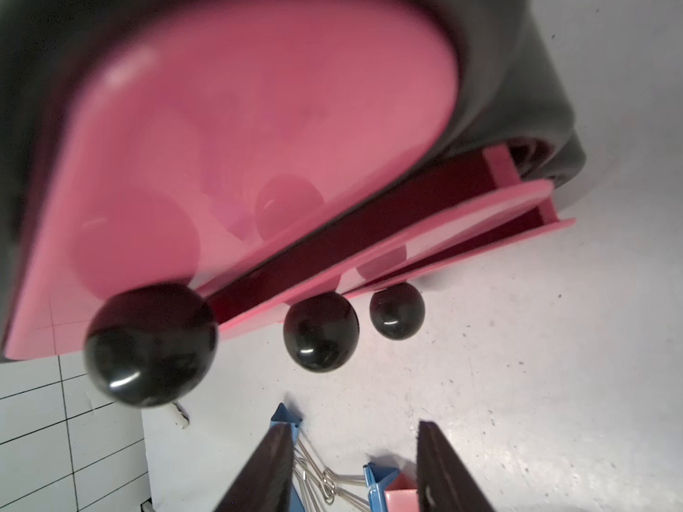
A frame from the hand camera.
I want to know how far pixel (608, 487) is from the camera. 139 mm.
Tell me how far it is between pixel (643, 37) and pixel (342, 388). 249 mm.
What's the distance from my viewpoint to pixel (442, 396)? 191 mm.
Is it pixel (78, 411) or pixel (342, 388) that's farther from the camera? Pixel (78, 411).
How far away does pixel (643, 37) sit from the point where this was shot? 125 mm.
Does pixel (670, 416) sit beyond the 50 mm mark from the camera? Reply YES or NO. YES.
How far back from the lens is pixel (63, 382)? 533 mm.
